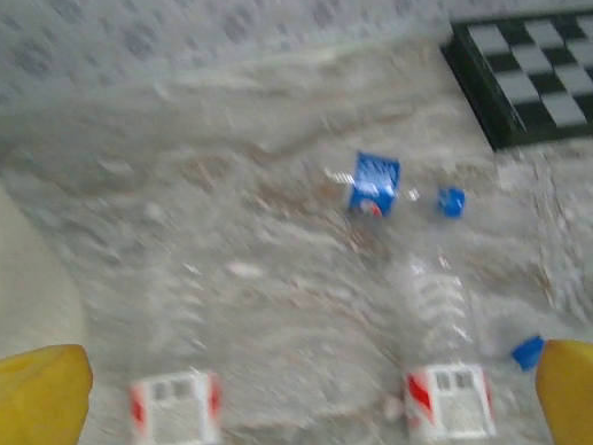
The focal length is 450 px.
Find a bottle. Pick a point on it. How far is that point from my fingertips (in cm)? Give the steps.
Where the fingertips would meet: pixel (311, 368), depth ~ 9.3 cm
Bottle: pixel (176, 387), depth ~ 31.7 cm
Forward = object depth - fingertip depth = 31.7 - 9.3 = 22.4 cm
Right of the fingertips ~ -9.3 cm
Down from the fingertips ~ 9.8 cm
Straight-line distance = sqrt(forward**2 + right**2 + down**2) = sqrt(22.4**2 + (-9.3)**2 + 9.8**2) = 26.2 cm
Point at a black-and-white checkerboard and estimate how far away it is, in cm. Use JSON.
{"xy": [572, 71], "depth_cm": 54.3}
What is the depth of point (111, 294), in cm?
40.6
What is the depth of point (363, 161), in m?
0.430
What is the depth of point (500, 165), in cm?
51.5
